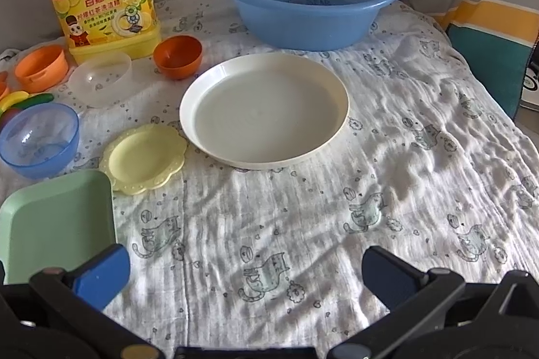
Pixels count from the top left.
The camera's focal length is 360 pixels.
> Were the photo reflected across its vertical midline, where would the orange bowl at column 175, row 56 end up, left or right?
right
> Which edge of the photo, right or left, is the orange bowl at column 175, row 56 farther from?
right
